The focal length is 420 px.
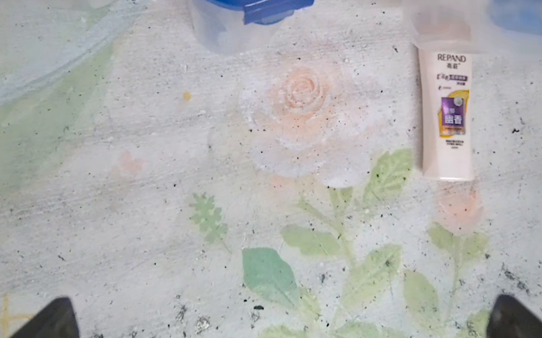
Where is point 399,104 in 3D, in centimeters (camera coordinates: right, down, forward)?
(10.5, -5.1, 33.3)

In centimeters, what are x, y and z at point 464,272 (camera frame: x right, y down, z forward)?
(15.4, 7.4, 34.6)

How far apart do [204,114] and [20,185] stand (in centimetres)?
12.9

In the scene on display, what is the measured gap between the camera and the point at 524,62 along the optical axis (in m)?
0.349

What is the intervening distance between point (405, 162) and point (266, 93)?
123 mm

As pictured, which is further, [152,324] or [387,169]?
[387,169]

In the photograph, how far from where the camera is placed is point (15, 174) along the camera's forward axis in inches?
11.59

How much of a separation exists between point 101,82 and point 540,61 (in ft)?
1.201

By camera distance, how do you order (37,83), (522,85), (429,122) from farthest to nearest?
(522,85) > (429,122) > (37,83)

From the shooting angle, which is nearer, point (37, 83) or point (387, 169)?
point (37, 83)

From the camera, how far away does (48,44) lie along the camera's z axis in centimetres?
29.3

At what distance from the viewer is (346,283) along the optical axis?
332 mm

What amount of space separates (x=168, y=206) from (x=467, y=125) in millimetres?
230

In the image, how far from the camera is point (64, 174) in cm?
29.9

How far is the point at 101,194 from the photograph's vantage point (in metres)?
0.303

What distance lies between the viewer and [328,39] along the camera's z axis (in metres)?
0.323

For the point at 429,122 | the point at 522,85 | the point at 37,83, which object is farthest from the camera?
the point at 522,85

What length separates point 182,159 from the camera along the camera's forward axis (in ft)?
1.016

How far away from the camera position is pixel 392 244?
336mm

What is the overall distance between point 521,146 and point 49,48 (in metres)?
0.381

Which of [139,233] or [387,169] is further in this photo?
[387,169]

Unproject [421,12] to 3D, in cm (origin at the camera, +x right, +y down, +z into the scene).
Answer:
(12.7, -12.5, 33.1)

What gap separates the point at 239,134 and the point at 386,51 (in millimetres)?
136
